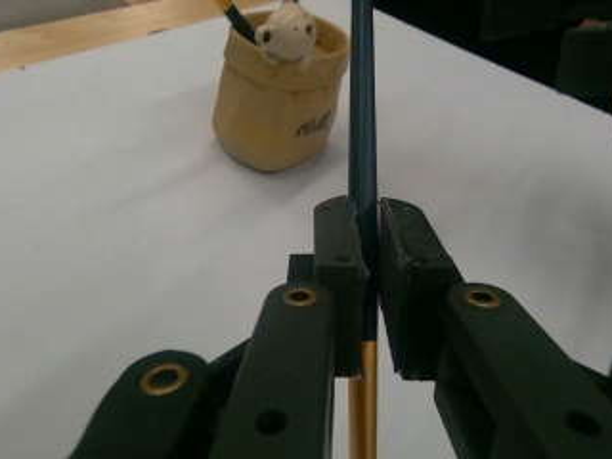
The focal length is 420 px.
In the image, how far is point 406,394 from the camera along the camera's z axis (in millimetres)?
189

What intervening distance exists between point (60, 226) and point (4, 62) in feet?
0.72

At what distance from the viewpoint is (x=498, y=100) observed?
409 millimetres

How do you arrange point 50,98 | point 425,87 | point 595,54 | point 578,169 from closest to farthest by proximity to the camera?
point 595,54 < point 50,98 < point 578,169 < point 425,87

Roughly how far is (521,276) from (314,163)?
15.4cm

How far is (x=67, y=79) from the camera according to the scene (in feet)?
1.03

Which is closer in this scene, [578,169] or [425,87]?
[578,169]

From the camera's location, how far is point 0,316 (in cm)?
18.3

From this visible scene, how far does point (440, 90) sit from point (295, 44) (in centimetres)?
24.0

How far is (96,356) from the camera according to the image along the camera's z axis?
178 millimetres

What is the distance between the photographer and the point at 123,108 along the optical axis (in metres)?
0.30

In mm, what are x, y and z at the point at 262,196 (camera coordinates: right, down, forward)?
(-27, -21, 262)

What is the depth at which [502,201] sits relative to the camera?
0.984ft

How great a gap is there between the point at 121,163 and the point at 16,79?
12.1 centimetres

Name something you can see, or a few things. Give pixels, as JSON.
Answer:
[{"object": "pencil", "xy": [362, 106]}]

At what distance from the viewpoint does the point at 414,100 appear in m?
0.38

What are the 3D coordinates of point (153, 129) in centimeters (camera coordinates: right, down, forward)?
(-10.4, -6.9, 28.9)

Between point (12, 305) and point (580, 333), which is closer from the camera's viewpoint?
point (12, 305)
